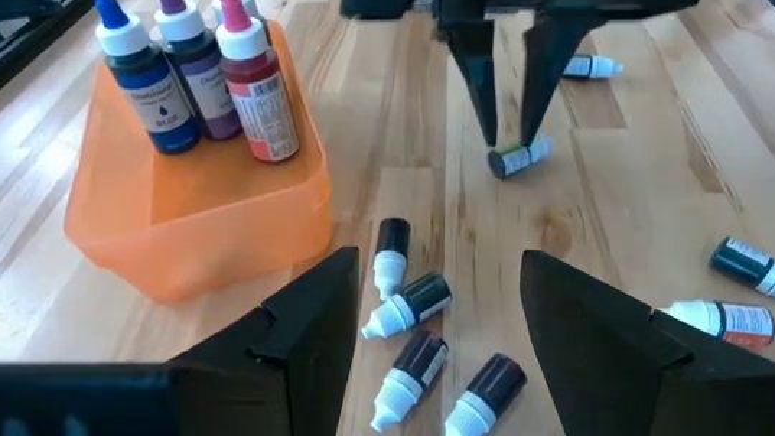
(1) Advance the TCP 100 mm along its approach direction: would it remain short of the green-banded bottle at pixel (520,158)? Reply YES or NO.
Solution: YES
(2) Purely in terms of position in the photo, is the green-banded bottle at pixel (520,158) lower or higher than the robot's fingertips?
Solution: Higher
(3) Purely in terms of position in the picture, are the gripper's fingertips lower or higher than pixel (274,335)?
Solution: Higher
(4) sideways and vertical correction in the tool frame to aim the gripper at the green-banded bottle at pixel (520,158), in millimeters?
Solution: Right: 65 mm and down: 29 mm
